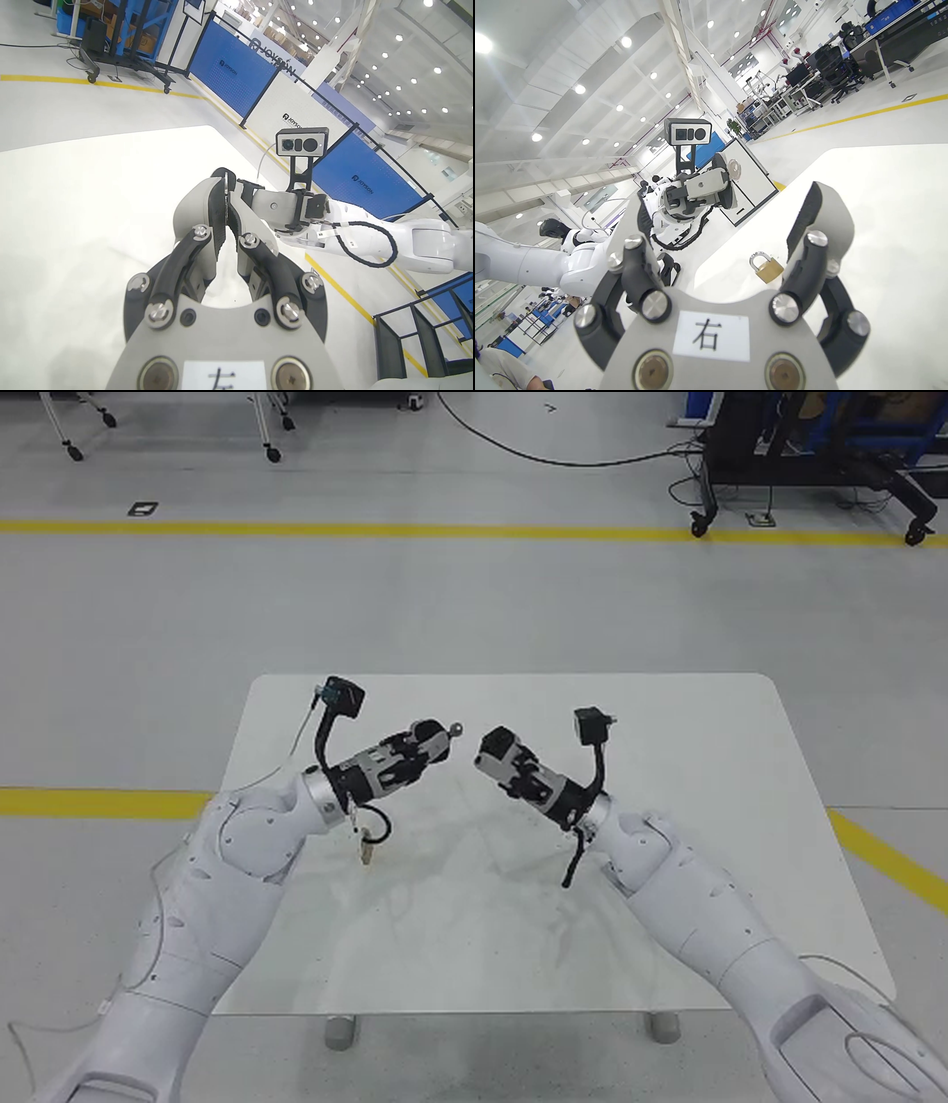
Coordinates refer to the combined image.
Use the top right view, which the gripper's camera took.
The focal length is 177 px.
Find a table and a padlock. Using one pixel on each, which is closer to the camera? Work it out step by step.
Table: pixel (881, 203), depth ~ 27.6 cm
Padlock: pixel (765, 268), depth ~ 32.2 cm
Depths: 27.6 < 32.2
Closer to the camera: table
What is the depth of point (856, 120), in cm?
231.1
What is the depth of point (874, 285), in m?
0.20
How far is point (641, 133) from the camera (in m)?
6.30
